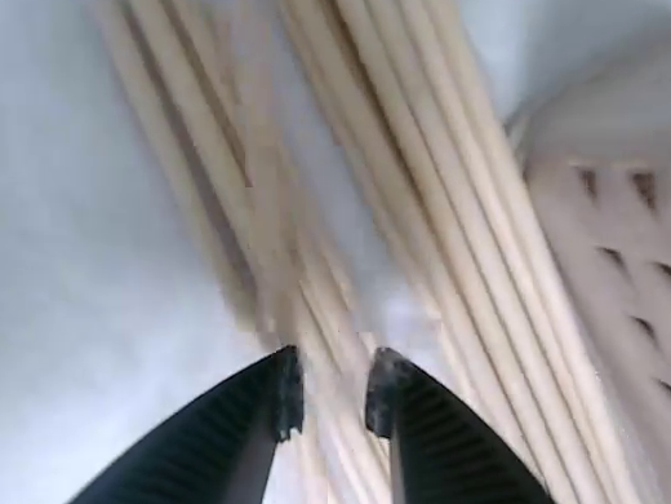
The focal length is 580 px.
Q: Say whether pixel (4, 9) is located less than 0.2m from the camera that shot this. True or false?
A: True.
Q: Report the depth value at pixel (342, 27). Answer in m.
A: 0.126
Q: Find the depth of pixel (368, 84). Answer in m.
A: 0.129
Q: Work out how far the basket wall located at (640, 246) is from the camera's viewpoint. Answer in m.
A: 0.103
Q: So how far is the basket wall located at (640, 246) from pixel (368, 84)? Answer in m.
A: 0.064
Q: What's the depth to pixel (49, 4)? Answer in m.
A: 0.121
